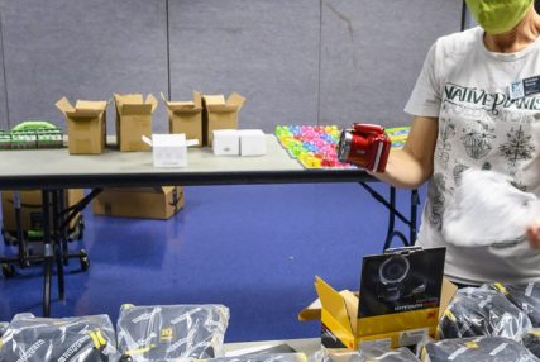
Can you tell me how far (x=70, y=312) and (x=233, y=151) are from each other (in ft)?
3.58

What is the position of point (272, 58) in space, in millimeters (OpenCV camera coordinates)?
(36, -1017, 6755)

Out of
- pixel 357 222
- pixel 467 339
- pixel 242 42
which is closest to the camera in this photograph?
pixel 467 339

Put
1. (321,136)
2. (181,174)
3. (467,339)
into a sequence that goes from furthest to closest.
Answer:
(321,136), (181,174), (467,339)

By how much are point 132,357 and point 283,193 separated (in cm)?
465

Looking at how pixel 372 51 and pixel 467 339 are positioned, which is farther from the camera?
pixel 372 51

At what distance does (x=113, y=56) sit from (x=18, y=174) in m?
3.29

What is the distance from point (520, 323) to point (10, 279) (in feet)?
10.9

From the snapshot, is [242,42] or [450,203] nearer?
[450,203]

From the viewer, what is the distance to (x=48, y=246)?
3841 mm

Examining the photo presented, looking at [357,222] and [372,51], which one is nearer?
[357,222]

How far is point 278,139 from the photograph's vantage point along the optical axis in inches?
167

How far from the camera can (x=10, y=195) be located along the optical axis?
4.74 meters

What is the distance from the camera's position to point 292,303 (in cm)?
397

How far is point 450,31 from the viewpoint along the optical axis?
670 centimetres

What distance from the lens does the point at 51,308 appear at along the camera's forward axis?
3.85 m

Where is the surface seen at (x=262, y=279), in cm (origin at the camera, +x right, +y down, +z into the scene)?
(-4, 54, 431)

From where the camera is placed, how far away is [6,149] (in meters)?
3.89

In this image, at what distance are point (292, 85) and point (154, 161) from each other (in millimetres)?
3390

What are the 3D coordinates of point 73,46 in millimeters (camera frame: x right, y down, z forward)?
(-1527, -1049, 6522)

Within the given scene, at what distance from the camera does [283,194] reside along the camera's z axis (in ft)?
20.0

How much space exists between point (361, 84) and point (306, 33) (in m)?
0.64

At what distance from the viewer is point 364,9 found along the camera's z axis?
677 centimetres
